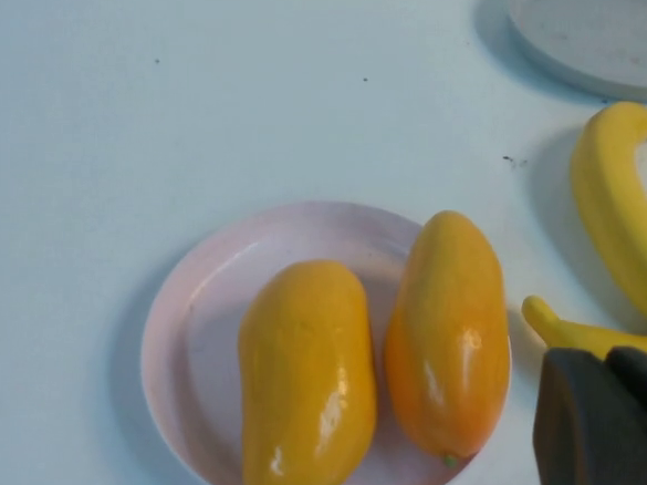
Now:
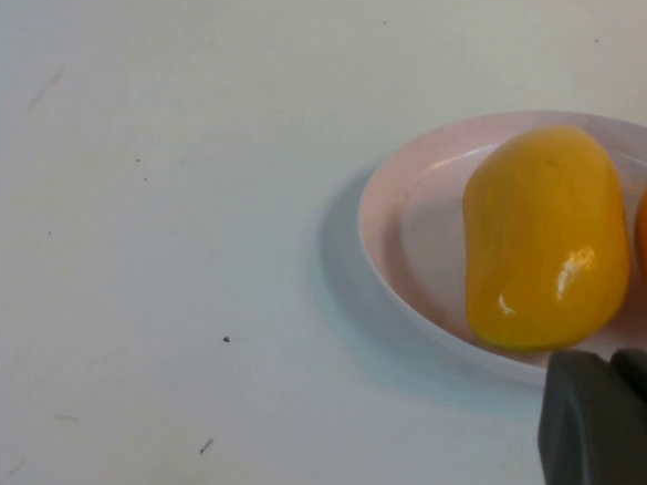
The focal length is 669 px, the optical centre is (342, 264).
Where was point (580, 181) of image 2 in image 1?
[329, 341]
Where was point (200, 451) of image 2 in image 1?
out of view
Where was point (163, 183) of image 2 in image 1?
out of view
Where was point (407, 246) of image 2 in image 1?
[194, 371]
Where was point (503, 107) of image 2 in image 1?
[280, 177]
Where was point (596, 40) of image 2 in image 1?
[365, 78]
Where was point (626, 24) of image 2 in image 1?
[392, 54]
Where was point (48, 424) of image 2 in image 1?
out of view
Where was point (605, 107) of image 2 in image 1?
[371, 170]
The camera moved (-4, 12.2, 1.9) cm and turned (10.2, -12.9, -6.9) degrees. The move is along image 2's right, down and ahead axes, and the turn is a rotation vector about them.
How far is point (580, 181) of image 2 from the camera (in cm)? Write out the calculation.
Match in image 1: (329, 341)
Lens distortion: small
Corrected for the turn = (329, 341) rotated by (-10.2, 12.9, 6.9) degrees = (467, 476)
Parallax in y = 476 - 181 = 295 px
Pixels from centre = 476 - 264 = 212 px
Depth = (focal length × move down - pixels from centre × move ahead) / parallax = (669 × 12.2 - 212 × 1.9) / 295 = (8161.8 - 402.8) / 295 = 7759 / 295 = 26.3 cm
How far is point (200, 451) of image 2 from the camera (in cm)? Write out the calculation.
Match in image 1: out of view, so can't triangulate
Depth ≈ 24.8 cm
